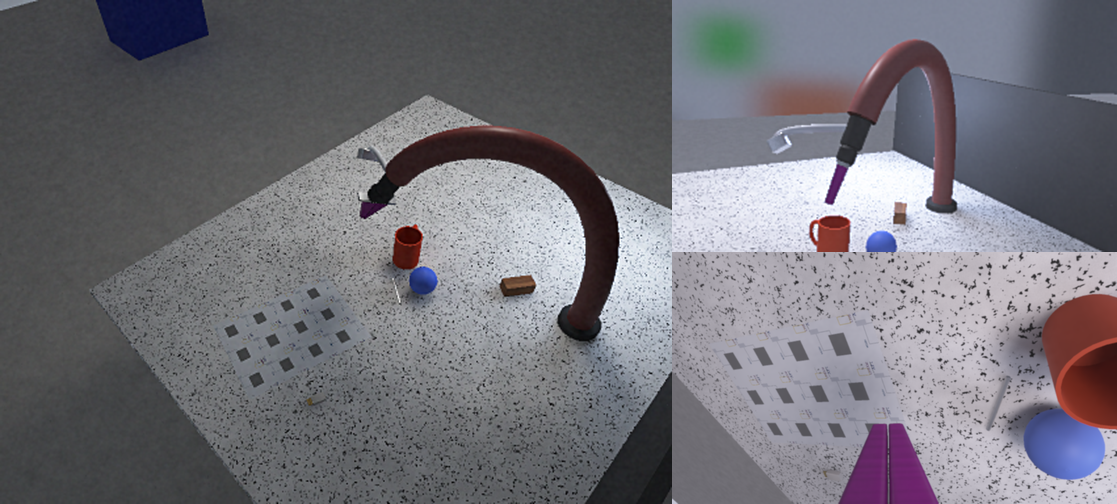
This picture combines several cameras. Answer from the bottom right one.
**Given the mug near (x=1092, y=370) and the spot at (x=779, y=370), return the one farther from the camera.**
The spot at (x=779, y=370).

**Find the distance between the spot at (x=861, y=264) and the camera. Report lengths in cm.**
26.7 cm.

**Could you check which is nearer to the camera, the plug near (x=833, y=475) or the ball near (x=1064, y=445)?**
The ball.

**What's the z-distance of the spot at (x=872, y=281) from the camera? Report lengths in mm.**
272 mm.

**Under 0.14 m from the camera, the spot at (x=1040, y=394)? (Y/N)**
N.

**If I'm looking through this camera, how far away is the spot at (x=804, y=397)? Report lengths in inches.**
16.0 in.

